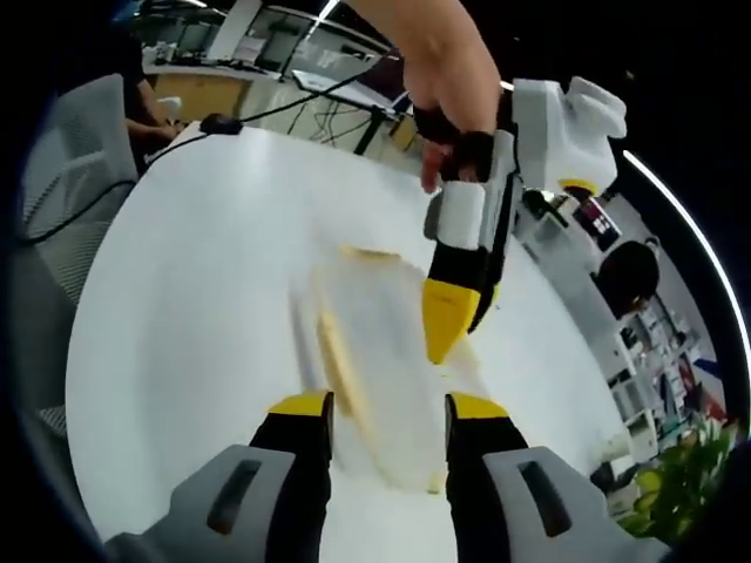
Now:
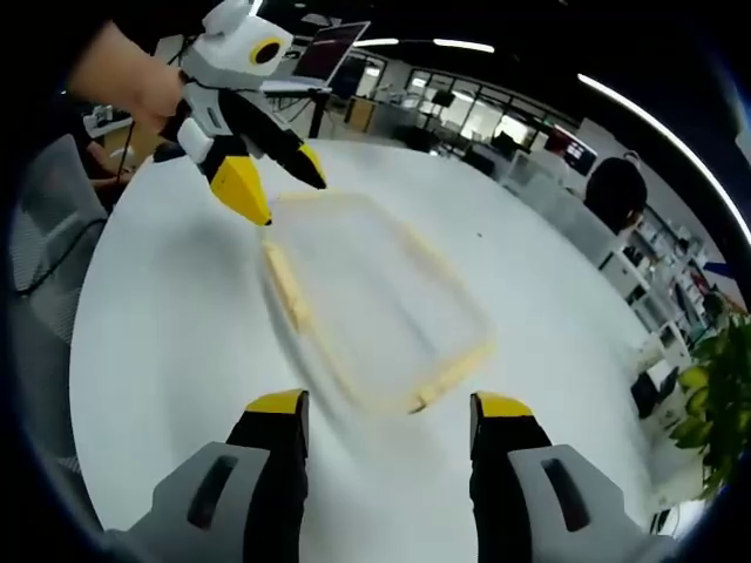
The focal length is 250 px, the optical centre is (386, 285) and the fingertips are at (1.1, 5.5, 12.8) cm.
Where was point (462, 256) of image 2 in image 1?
[481, 330]
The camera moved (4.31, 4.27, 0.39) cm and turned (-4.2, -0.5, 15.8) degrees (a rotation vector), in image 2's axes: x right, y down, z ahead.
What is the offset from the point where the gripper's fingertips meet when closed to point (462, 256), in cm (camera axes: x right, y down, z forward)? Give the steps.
In image 1: (481, 330)
Lens distortion: too large to triangulate
Depth by eye ≈ 33.9 cm
Right of the camera ≈ 10.8 cm
Down from the camera ≈ -4.1 cm
Offset = (right, down, depth) - fingertips = (10.8, -4.1, 33.9) - (1.1, 5.5, 12.8) = (9.7, -9.6, 21.1) cm
Between the fingers? no
